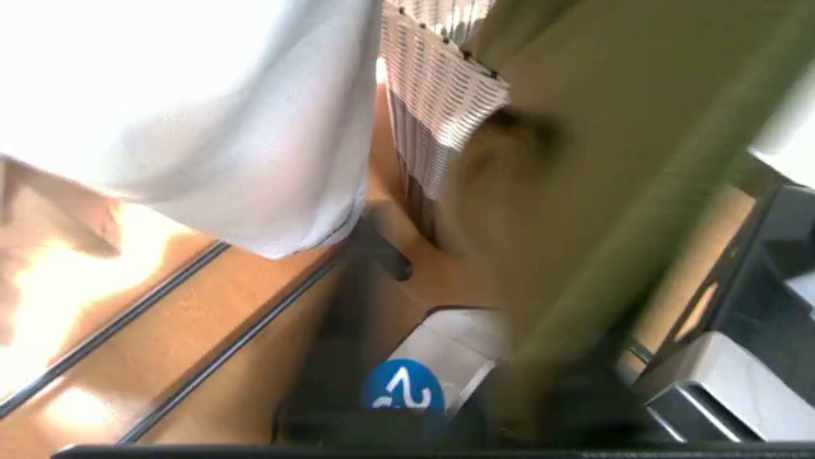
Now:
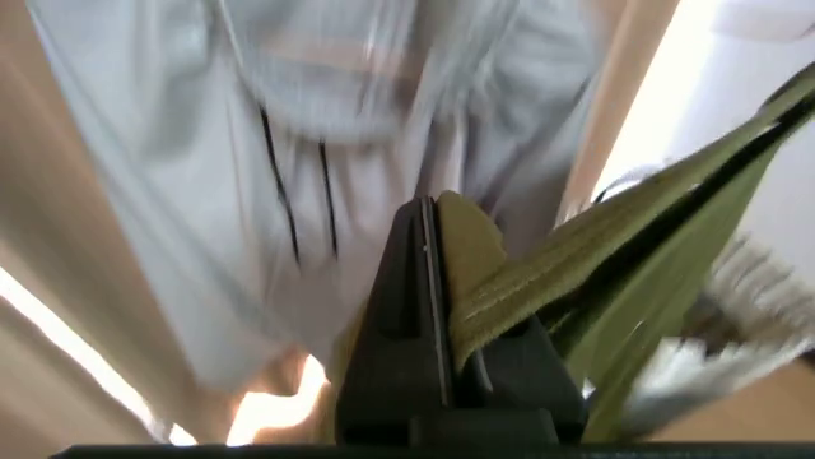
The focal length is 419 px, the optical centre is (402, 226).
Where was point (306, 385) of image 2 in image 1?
[133, 237]
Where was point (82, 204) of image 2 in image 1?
out of view
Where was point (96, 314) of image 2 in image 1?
out of view
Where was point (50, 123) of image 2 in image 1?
out of view
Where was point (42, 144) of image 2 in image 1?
out of view
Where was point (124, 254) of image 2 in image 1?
out of view
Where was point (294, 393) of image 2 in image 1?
[120, 249]
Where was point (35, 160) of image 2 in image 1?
out of view
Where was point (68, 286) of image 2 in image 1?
out of view
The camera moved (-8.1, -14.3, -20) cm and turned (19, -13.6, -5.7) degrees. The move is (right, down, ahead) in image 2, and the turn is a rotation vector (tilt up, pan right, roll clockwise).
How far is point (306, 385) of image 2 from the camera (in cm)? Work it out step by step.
Match in image 1: (133, 237)
Lens distortion: small
Without the rotation = (133, 237) rotated by (-19, 13.6, 5.7) degrees = (241, 352)
Parallax in x = 241 - 306 = -65 px
Pixels from centre = 241 - 402 = -161 px
Depth = (focal length * move right - pixels from centre * move ahead) / parallax = (419 * (-8.1) - (-161) * (-20)) / (-65) = (-3393.9 - 3220) / (-65) = -6613.9 / (-65) = 101.8 cm
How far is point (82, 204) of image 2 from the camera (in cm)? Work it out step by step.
Match in image 1: out of view, so can't triangulate
Depth ≈ 48.5 cm
